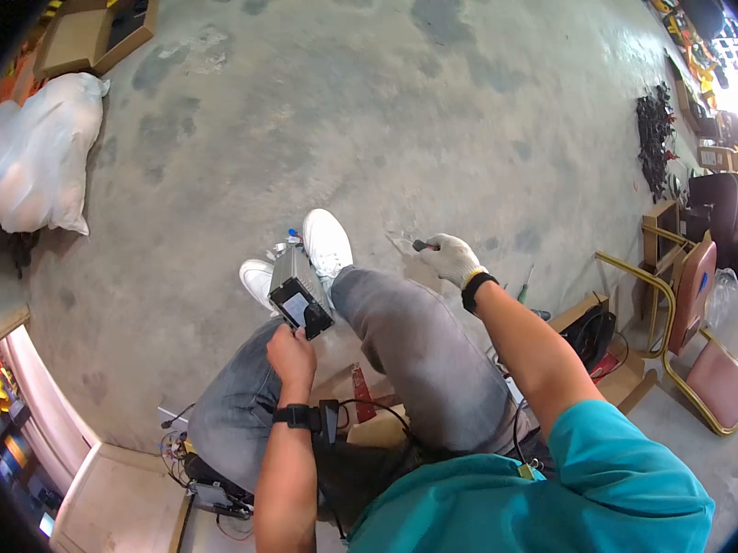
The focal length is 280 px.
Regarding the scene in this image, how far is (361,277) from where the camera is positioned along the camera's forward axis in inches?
18.88

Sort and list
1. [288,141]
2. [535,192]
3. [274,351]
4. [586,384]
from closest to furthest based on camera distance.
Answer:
[586,384] < [274,351] < [288,141] < [535,192]

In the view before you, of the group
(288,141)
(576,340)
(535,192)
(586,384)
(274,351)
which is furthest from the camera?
(576,340)

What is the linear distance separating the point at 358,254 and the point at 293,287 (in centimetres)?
29.0

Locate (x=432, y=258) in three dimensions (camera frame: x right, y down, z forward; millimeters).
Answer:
(120, -34, 528)

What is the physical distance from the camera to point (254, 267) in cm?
66.1

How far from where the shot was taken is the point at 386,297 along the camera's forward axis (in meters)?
0.33

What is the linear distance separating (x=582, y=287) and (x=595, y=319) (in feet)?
0.43

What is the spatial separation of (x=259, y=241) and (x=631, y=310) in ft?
4.70

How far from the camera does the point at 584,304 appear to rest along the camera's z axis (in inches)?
31.22

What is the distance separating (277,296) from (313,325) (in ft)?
0.28

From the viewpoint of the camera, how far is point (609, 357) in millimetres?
762

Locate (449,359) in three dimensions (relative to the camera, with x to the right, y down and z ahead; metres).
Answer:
(0.083, 0.087, 0.278)

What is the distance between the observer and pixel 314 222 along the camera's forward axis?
25.39 inches

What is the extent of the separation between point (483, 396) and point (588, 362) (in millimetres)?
850

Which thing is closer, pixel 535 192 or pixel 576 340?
pixel 535 192

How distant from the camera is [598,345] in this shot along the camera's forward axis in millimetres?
761

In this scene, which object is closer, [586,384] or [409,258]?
[586,384]

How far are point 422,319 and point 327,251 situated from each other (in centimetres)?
40.4

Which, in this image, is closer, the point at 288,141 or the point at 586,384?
the point at 586,384

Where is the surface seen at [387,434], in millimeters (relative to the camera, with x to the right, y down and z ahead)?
(33, 311, 494)

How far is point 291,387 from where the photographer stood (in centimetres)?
36.8

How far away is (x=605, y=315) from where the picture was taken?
75.0 cm
